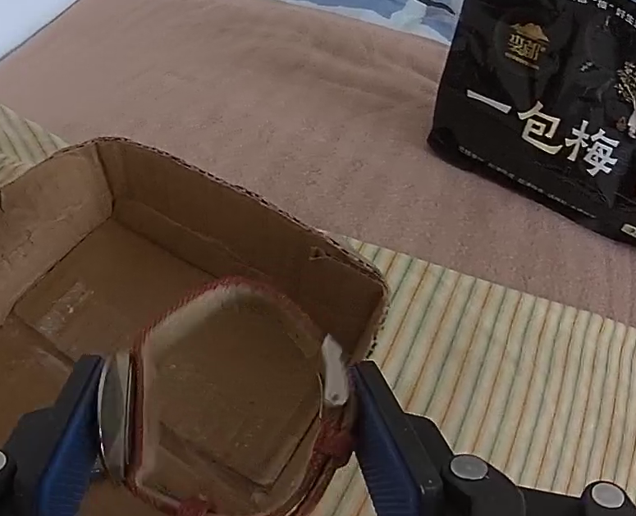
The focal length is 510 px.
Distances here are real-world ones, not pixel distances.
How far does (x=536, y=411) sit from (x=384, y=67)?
30.4cm

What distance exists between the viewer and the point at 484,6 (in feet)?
0.901

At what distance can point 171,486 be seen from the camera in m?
0.187

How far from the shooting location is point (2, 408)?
0.192 metres

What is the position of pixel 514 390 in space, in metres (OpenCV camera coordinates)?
(0.102, 0.067, 0.237)

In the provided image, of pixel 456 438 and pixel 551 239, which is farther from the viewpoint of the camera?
pixel 551 239

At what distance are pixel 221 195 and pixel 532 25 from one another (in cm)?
21.9

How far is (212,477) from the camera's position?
0.630 feet

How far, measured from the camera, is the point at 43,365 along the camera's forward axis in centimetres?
20.9

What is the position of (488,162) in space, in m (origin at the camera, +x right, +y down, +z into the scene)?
(0.119, -0.063, 0.329)

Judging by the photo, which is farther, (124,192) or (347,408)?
(124,192)

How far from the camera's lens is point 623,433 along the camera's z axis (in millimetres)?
224

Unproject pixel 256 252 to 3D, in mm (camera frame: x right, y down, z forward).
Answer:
(-28, -3, 226)

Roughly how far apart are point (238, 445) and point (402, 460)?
13.5 centimetres

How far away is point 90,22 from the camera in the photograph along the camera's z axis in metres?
0.417

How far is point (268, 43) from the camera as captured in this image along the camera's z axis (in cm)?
41.9

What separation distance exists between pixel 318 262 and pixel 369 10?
0.408m

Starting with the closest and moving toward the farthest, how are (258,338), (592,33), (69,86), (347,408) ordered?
1. (347,408)
2. (258,338)
3. (592,33)
4. (69,86)

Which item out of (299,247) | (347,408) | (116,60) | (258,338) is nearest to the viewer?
(347,408)

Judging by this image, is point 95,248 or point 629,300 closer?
point 95,248

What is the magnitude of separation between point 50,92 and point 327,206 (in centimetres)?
24.3

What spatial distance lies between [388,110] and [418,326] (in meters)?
0.187

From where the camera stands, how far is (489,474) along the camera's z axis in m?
0.079
